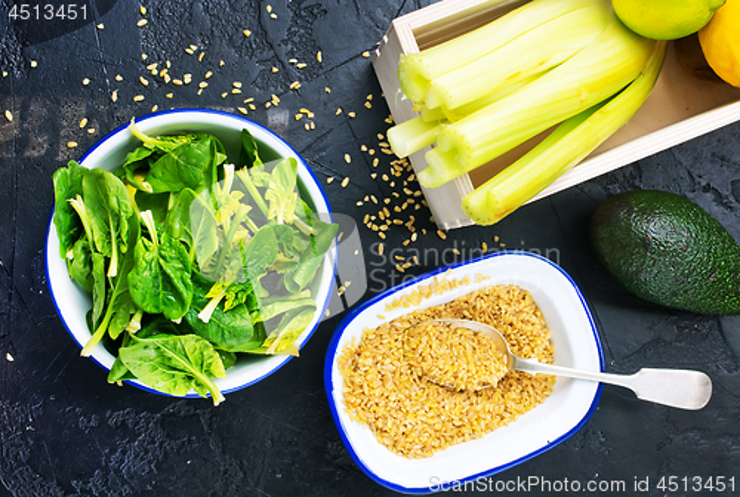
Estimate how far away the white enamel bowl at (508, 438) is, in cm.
73.7
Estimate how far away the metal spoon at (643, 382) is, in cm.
75.1
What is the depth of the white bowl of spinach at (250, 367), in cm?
67.3
